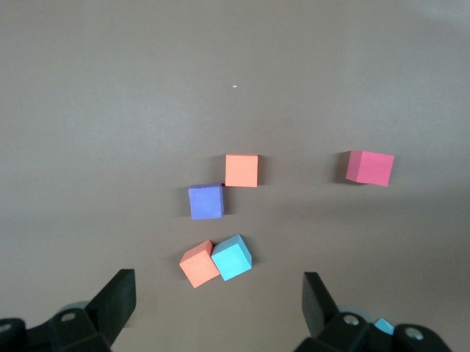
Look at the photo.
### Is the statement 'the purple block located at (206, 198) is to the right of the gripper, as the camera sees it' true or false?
false

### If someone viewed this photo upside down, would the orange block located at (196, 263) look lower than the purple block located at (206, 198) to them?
no

